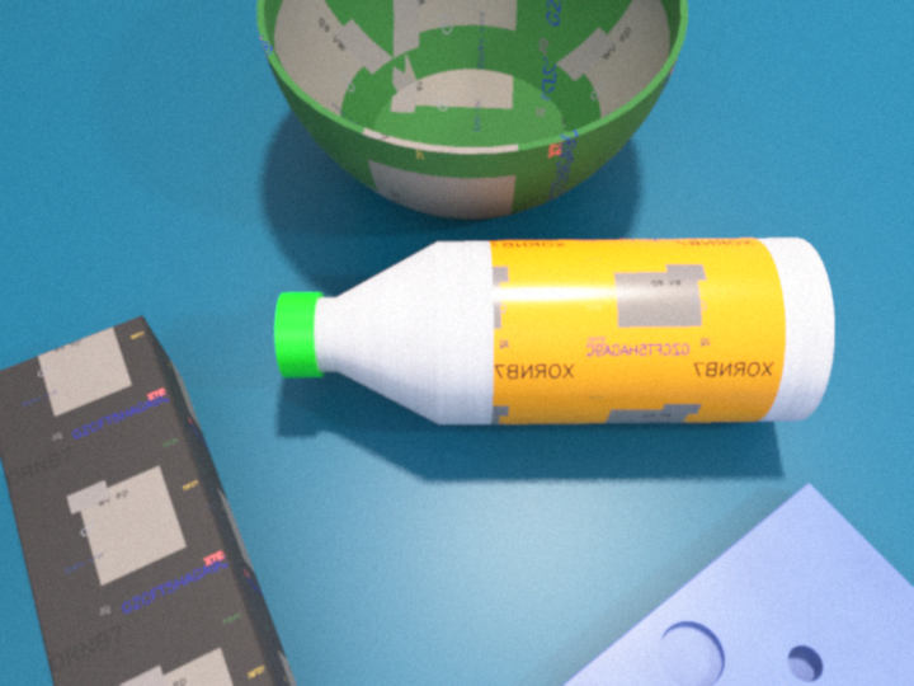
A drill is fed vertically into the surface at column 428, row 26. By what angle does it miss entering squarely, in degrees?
55
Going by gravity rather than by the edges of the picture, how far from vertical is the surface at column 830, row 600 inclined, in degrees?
90
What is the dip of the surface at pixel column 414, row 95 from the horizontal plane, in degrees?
0
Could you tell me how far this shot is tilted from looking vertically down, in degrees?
30
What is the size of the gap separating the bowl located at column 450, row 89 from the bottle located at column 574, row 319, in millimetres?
17
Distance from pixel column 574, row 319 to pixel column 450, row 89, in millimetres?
180
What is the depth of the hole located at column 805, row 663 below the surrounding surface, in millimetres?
7
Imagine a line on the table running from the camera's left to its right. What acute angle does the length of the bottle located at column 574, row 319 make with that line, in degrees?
1
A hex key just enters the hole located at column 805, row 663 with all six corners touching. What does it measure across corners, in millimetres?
11
